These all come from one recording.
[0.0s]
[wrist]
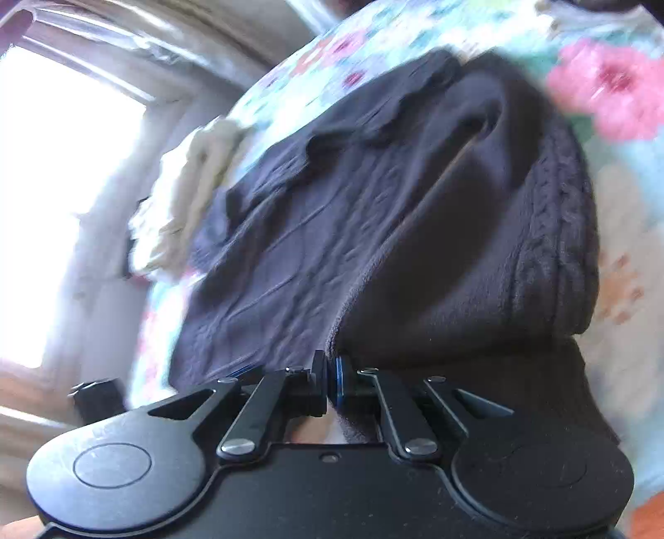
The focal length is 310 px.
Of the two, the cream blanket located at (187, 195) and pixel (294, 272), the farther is the cream blanket located at (187, 195).
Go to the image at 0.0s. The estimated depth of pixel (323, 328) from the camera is 30.8 cm.
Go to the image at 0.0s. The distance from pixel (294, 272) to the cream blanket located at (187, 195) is 50.4 cm.
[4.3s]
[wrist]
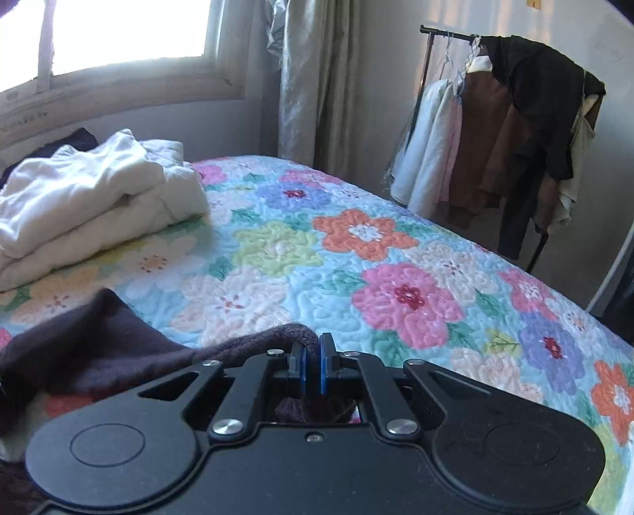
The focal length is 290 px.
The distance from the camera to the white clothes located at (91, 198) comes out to 32.6 cm.
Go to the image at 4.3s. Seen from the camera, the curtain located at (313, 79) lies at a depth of 88.9 cm.
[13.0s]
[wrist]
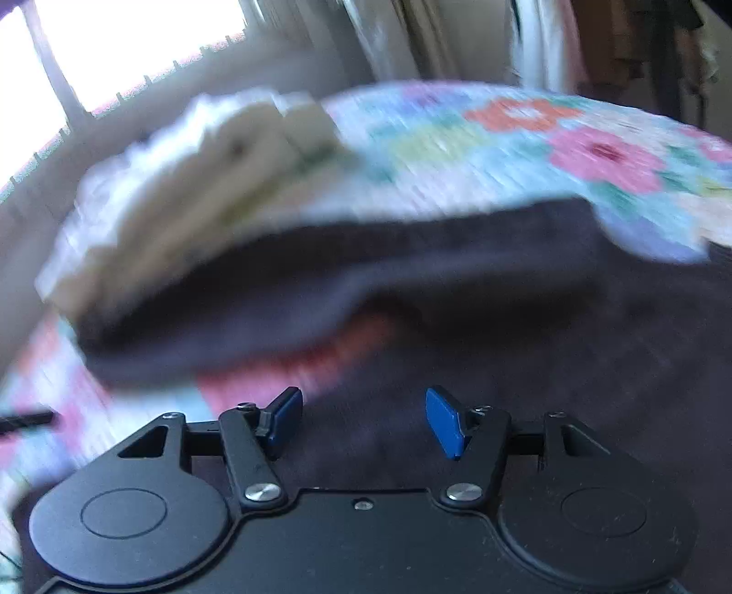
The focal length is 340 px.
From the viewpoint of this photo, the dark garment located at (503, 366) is 15.7 cm away.
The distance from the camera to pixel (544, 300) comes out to 16.2 cm.
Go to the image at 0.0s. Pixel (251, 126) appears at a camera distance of 75.5 cm.
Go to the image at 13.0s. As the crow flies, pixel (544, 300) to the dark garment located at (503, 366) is 4.2 cm.
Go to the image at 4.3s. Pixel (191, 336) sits 28.8 cm from the camera.
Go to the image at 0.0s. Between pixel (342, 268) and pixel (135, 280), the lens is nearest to pixel (342, 268).
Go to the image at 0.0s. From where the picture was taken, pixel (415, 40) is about 38.1 cm away.
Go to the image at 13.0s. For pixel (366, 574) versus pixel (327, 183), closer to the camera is pixel (366, 574).
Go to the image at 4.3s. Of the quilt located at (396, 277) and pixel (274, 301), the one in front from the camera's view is pixel (274, 301).
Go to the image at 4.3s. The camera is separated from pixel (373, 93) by 106.8 cm.
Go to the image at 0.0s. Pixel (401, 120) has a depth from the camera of 32.3 cm.
